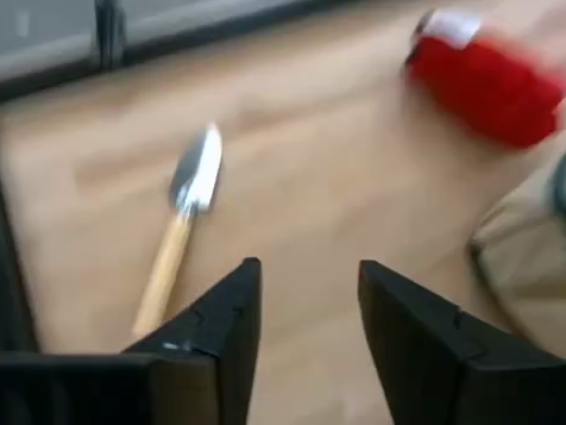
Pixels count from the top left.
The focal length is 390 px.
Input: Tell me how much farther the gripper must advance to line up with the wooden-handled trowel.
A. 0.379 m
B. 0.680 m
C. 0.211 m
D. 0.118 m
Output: C
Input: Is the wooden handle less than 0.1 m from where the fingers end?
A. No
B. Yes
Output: A
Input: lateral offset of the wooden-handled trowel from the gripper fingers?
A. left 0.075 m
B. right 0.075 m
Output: A
